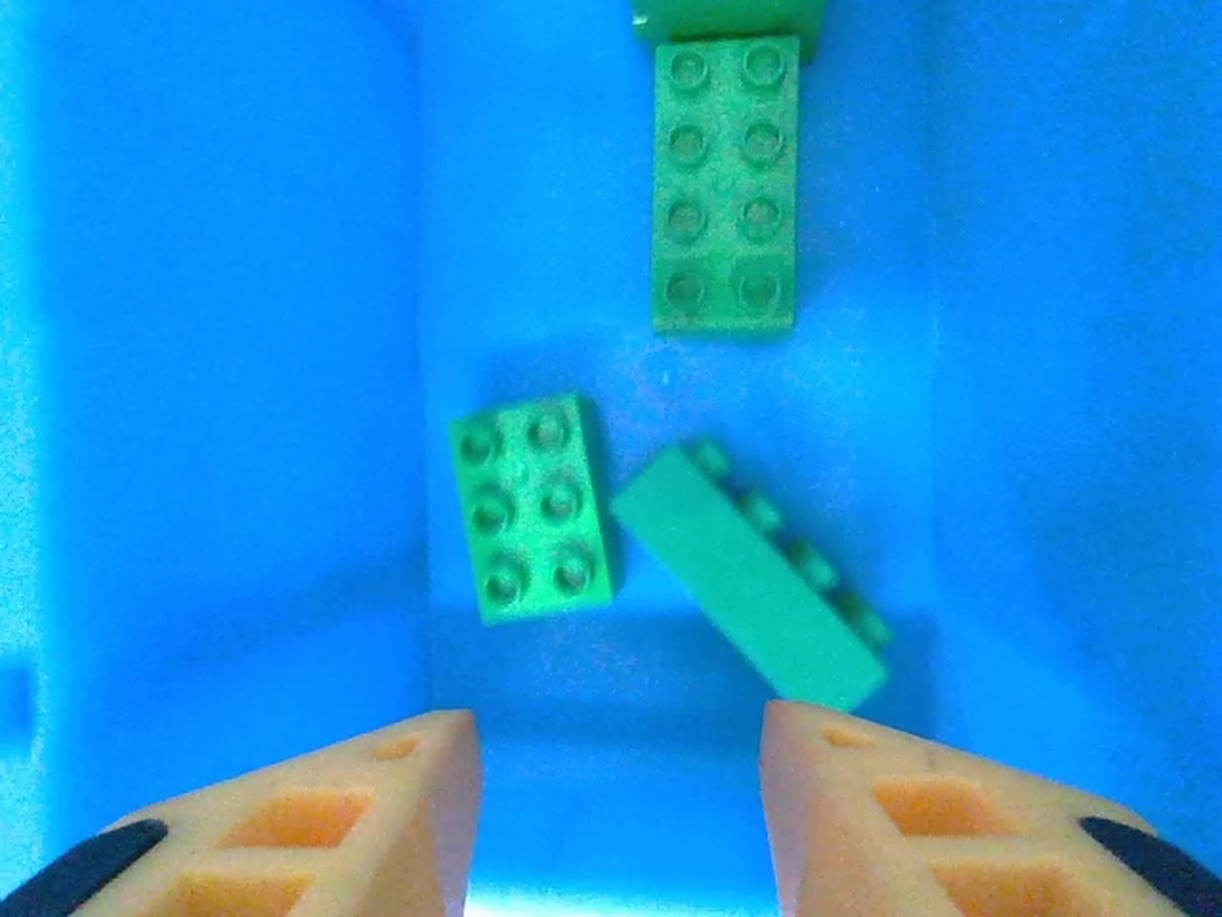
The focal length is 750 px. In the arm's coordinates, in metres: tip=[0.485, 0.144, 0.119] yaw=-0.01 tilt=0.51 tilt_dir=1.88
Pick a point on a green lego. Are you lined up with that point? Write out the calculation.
Green lego: pixel (808, 631)
Going straight down, the gripper lands at: (685, 616)
Error right in the image ≈ 0.027 m
Error up in the image ≈ 0.003 m
Image right, in the arm's axes = (cos(yaw), sin(yaw)) = (cos(-0.01), sin(-0.01)) = (1.000, -0.010)
Image up, in the arm's axes = (-sin(yaw), cos(yaw)) = (0.010, 1.000)
Move = error right · image right + error up · image up = 0.027 · (1.000, -0.010) + 0.003 · (0.010, 1.000) = (0.027, 0.003) m
New position = tip + move = (0.485, 0.144) + (0.027, 0.003) = (0.512, 0.147) m
Distance to move = √(0.027² + 0.003²) = 0.027 m
Lined up (within 0.02 m)? 0.027 ≥ 0.02, so no
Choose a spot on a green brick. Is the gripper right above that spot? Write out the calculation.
Green brick: pixel (531, 507)
Going straight down, the gripper lands at: (685, 616)
Error right in the image ≈ -0.031 m
Error up in the image ≈ 0.029 m
Image right, in the arm's axes = (cos(yaw), sin(yaw)) = (cos(-0.01), sin(-0.01)) = (1.000, -0.010)
Image up, in the arm's axes = (-sin(yaw), cos(yaw)) = (0.010, 1.000)
Move = error right · image right + error up · image up = -0.031 · (1.000, -0.010) + 0.029 · (0.010, 1.000) = (-0.031, 0.029) m
New position = tip + move = (0.485, 0.144) + (-0.031, 0.029) = (0.454, 0.173) m
Distance to move = √((-0.031)² + 0.029²) = 0.042 m
Lined up (within 0.02 m)? 0.042 ≥ 0.02, so no
